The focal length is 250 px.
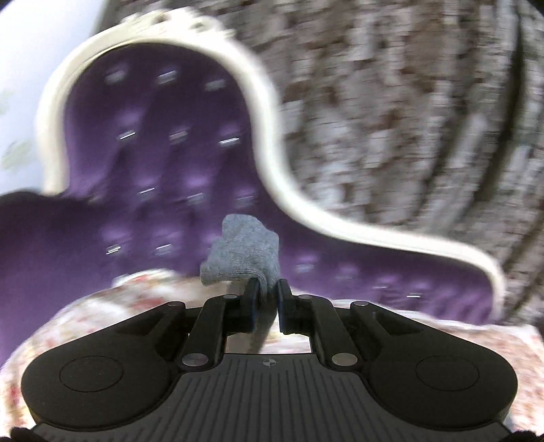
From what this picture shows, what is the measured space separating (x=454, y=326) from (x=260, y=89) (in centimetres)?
72.5

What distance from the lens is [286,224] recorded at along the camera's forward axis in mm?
515

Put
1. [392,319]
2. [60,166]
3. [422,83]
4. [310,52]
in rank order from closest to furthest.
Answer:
[392,319] < [60,166] < [422,83] < [310,52]

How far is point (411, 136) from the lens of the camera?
0.435 meters

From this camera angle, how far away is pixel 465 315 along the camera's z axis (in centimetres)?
49.9

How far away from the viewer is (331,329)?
75mm

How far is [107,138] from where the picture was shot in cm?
35.3

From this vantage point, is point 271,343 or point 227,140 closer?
point 271,343

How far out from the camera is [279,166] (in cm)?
50.7

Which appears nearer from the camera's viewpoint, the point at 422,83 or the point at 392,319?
the point at 392,319

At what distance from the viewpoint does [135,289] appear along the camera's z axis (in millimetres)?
409

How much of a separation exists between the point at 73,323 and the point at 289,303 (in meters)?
0.365

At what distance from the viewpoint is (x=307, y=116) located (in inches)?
18.82

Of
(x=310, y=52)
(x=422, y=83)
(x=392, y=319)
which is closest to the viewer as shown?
(x=392, y=319)

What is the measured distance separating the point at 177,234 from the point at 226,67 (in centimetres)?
34.6

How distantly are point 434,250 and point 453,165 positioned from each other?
0.203m

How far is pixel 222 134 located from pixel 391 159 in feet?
1.153

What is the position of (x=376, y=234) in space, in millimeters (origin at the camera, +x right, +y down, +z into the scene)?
(235, 16, 520)

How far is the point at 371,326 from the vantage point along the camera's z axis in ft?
0.246

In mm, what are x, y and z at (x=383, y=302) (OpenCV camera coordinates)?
(257, 169, 513)

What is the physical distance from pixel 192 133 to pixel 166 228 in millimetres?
187

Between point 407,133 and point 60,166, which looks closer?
point 60,166

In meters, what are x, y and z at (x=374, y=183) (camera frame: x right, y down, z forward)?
(0.235, -0.096, 0.524)
